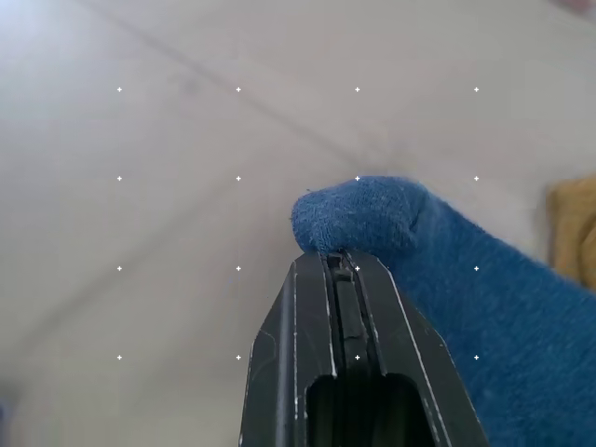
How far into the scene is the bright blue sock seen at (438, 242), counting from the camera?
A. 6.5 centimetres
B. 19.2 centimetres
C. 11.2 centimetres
C
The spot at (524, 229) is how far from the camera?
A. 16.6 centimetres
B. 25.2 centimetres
A
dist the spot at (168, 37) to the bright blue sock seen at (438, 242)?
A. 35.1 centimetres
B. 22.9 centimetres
B
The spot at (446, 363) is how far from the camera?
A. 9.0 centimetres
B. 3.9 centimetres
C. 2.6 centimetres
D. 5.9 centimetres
D
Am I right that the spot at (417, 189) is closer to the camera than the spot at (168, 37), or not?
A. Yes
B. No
A
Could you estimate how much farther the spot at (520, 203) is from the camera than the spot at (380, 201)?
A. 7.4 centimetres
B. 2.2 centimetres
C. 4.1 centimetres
A
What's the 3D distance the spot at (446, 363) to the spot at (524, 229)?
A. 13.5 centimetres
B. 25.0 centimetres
A
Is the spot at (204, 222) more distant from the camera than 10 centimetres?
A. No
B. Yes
B
